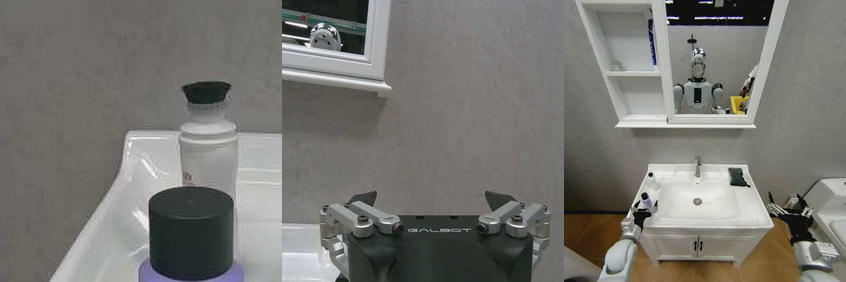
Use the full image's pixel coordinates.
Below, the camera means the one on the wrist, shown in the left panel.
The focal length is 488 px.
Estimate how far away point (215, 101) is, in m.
0.311
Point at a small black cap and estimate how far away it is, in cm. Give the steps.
Position in the image: (207, 93)
Edges: (183, 92), (227, 92)
Size in the image = 227 - 183 = 44 px
Real size ~ 2.8 cm
Distance from the camera = focal length * real size / size in the image = 488 * 2.8 / 44 = 31.1 cm
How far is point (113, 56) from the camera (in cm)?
50.8
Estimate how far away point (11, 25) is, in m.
0.501
